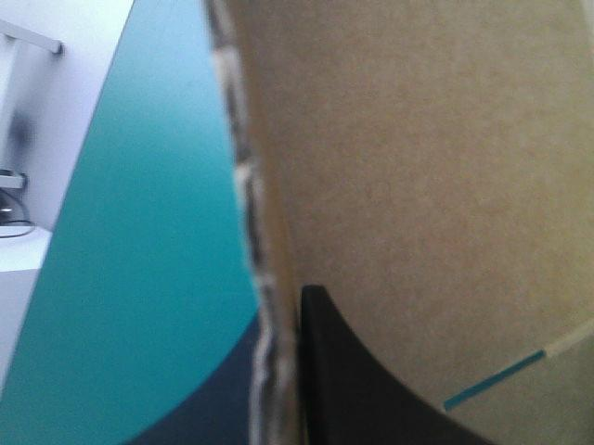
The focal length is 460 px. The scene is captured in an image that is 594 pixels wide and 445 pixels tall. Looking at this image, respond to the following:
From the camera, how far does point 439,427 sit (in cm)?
6.1

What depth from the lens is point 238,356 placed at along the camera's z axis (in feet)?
0.277

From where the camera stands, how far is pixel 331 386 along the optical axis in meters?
0.073

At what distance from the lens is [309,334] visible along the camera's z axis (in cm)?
9.3

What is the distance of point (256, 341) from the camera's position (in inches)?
3.52

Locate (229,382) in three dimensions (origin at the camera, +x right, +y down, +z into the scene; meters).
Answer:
(-0.010, 0.030, 0.075)

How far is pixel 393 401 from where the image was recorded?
2.69 inches

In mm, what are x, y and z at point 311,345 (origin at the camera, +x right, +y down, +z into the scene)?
(4, 29, 90)

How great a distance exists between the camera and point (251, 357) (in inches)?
3.29

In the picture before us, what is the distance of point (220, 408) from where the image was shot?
0.067m

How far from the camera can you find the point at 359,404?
68mm

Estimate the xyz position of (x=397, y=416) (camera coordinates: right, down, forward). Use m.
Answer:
(0.014, 0.030, 0.064)
